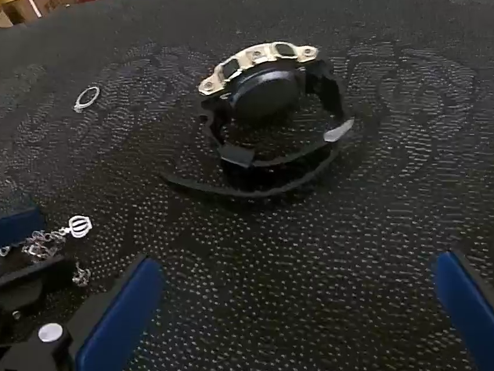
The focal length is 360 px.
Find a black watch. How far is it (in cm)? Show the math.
Position in the image: (263, 81)
Endpoints: (237, 197), (300, 46)
Size in pixels = √((300 − 237)² + (197 − 46)²) = 164 px
True size ≈ 7.2 cm
Depth = focal length × true size / size in pixels = 360 × 7.2 / 164 = 15.8 cm
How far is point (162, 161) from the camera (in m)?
0.173
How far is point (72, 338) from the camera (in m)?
0.064
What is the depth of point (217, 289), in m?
0.133
